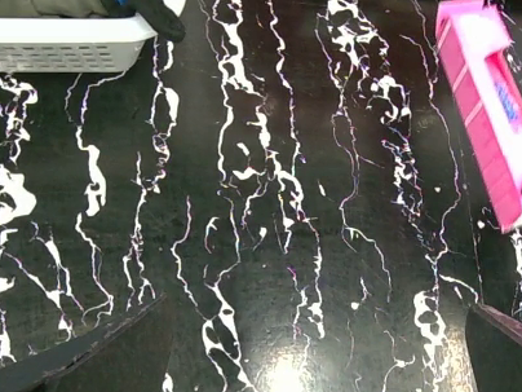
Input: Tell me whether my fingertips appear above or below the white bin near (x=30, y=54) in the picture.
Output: Below.
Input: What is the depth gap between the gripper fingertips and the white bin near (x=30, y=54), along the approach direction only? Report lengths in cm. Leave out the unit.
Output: 22.0
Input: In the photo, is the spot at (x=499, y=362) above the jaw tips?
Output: No.
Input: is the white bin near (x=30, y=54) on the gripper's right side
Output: No.
